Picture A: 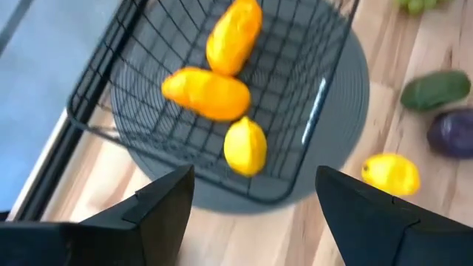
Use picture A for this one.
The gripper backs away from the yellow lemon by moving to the left.
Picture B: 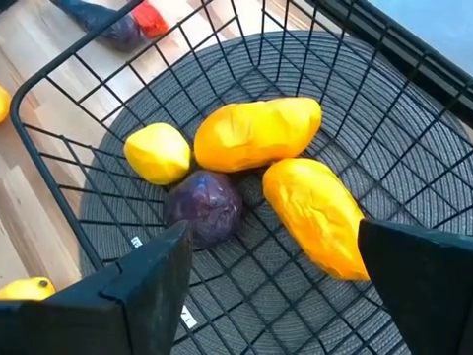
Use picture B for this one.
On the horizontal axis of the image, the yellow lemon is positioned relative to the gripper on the left.
